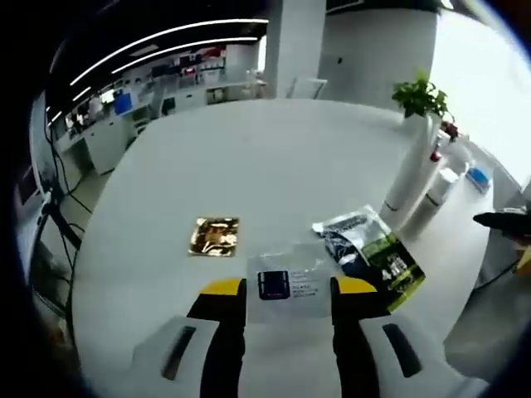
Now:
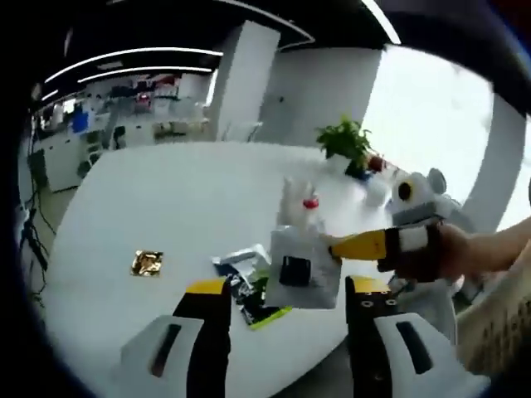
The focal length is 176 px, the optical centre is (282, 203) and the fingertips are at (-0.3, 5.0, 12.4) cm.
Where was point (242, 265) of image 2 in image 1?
[353, 233]
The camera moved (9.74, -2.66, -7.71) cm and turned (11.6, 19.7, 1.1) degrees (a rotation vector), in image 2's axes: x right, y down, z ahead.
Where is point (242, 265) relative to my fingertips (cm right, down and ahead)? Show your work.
Same point in image 1: (353, 233)
Lens distortion: too large to triangulate
Depth ≈ 32.5 cm
Right of the camera ≈ -7.9 cm
Down from the camera ≈ 12.2 cm
Offset = (right, down, depth) - fingertips = (-7.9, 12.2, 32.5) - (-0.3, 5.0, 12.4) = (-7.6, 7.2, 20.1) cm
If I closed now, would that point be between the fingertips? no
